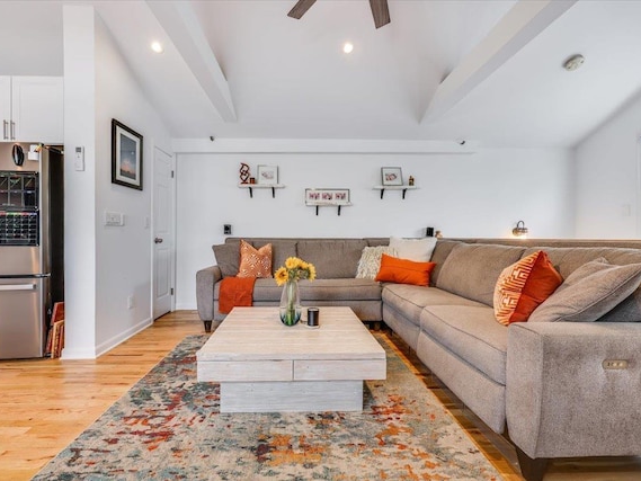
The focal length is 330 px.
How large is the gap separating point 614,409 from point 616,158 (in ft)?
13.0

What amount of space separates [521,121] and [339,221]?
2.46m

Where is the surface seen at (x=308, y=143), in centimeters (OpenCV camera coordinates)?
(-17, -126, 432)

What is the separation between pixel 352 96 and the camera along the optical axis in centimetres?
373

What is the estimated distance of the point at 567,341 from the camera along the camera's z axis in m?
1.25

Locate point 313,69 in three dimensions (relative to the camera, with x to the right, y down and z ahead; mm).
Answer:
(-75, -1761, 3429)

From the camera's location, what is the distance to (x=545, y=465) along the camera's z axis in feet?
4.36

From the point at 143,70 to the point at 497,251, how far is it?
11.7ft

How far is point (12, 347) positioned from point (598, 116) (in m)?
6.21

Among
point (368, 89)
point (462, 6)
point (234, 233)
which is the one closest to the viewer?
point (462, 6)

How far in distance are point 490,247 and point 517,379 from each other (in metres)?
1.59

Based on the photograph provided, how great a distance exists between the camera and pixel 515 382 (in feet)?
4.45

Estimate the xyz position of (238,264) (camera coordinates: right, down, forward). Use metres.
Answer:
(-0.91, 0.26, 3.65)

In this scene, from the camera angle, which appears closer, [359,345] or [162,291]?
[359,345]

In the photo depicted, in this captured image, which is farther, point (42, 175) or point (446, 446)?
point (42, 175)

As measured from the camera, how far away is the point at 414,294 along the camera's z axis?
2.75 m

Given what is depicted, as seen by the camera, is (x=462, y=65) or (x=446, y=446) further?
(x=462, y=65)

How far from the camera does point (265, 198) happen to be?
4.39 m

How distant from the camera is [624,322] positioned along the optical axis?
4.67 feet

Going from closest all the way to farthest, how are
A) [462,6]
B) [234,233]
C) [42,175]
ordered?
1. [42,175]
2. [462,6]
3. [234,233]

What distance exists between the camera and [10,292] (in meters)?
2.42

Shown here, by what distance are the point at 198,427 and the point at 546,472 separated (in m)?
1.55

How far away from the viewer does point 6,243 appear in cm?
241
